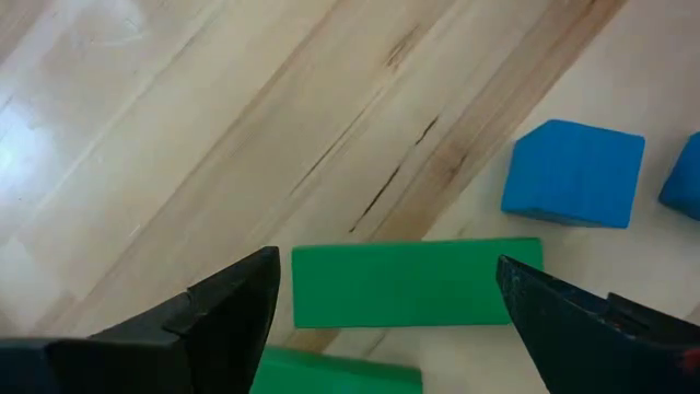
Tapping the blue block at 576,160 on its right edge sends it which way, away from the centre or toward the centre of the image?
toward the centre
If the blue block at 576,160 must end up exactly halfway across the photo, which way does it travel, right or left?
left
